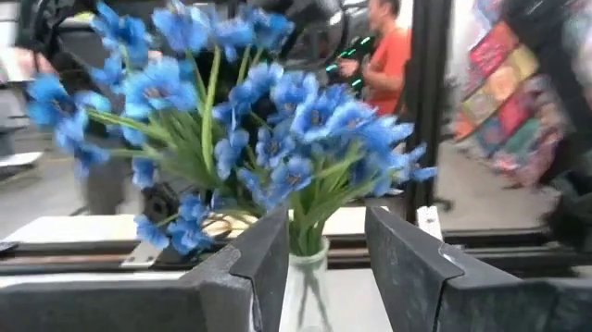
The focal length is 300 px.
From where this photo was taken, how far away is the point at <439, 185>? In metres, please. Roughly is fine. Answer in JSON. -> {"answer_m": 2.6}
how far the point at <409, 315> from the point at <488, 33>
In metres, please. Roughly is fine. Answer in JSON. -> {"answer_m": 3.5}
Estimate depth: the point at <488, 33>. In metres, please. Roughly is fine. Answer in JSON. -> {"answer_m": 2.8}
